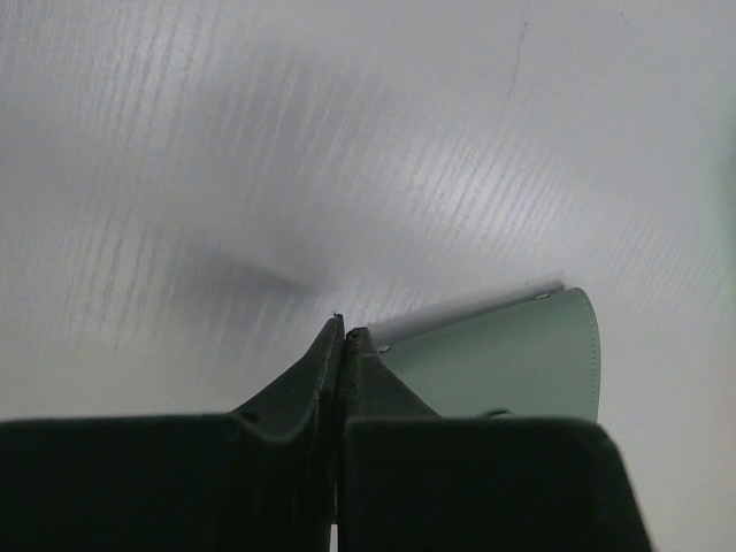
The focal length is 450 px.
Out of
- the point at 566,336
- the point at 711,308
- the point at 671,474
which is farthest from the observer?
the point at 671,474

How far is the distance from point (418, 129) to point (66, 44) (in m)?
0.107

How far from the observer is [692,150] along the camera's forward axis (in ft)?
0.623

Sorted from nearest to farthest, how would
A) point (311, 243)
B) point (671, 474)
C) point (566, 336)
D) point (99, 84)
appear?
point (99, 84) → point (311, 243) → point (566, 336) → point (671, 474)

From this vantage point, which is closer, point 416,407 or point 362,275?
point 416,407

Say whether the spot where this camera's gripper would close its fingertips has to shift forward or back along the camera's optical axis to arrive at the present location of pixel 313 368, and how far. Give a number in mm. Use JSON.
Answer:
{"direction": "back", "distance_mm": 45}

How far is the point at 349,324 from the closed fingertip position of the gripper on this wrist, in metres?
0.026

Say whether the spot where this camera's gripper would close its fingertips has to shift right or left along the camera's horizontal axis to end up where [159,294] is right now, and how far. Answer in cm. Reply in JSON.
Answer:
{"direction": "left", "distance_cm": 6.5}

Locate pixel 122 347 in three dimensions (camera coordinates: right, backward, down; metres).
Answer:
(-0.086, -0.154, 0.023)

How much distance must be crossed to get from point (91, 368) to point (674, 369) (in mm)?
268

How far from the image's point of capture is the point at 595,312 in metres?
0.205

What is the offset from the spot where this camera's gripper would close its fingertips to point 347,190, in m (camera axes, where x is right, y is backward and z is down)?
(-0.002, -0.008, -0.051)

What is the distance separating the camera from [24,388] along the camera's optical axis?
5.92 inches

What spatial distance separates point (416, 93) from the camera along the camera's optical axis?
0.152 m

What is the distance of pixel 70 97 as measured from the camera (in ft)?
0.417

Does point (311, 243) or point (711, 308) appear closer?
point (311, 243)

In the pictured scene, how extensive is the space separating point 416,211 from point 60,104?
115 mm

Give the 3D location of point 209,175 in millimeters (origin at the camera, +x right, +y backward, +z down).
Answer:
(-52, -144, -34)

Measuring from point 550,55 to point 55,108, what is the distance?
16.1 cm

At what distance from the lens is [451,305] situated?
184mm

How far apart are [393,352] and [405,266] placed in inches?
1.36

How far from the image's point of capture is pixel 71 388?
0.507 feet

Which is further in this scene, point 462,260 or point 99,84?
point 462,260

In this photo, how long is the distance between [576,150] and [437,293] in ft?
0.257

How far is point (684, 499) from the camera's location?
10.88 inches

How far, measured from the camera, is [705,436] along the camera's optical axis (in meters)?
0.260

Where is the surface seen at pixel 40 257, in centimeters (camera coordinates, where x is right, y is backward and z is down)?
(-10.3, -13.9, -0.8)
